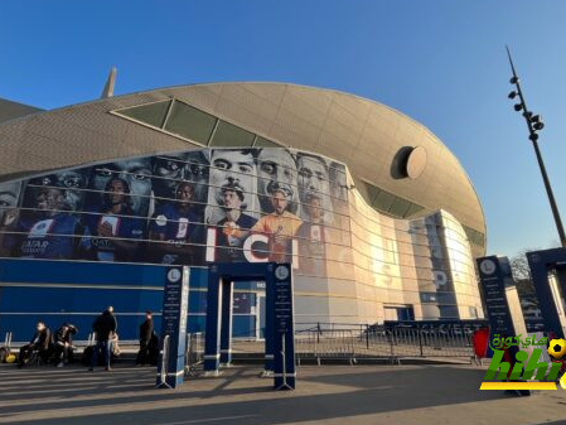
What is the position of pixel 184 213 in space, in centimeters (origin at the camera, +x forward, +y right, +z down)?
(2088, -586, 7)

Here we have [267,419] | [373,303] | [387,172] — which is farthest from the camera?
[387,172]

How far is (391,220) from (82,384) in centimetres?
2854

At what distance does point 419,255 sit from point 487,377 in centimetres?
2602

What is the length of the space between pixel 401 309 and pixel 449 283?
291 inches

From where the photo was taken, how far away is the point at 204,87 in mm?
22700

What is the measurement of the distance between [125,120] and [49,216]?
6.89m

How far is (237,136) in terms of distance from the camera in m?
24.4

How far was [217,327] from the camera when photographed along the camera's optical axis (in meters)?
10.3

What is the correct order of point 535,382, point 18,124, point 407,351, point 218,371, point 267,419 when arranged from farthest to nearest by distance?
point 18,124
point 407,351
point 218,371
point 535,382
point 267,419

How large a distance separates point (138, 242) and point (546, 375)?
1803 centimetres

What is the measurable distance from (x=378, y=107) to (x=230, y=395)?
27.8 meters

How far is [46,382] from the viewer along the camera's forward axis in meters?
8.71

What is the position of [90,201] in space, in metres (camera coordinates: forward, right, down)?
(19.33, -10.69, -0.63)

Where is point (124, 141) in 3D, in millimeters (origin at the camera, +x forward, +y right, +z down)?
(20959, -9537, -4242)

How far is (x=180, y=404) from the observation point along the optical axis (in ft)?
21.1

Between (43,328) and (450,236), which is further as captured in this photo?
(450,236)

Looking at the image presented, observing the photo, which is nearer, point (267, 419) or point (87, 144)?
point (267, 419)

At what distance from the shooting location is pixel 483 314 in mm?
39155

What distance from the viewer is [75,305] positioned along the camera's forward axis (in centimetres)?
1716

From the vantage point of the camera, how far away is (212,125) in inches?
922

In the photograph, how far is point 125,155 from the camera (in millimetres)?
20966

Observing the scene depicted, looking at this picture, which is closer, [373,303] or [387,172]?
[373,303]
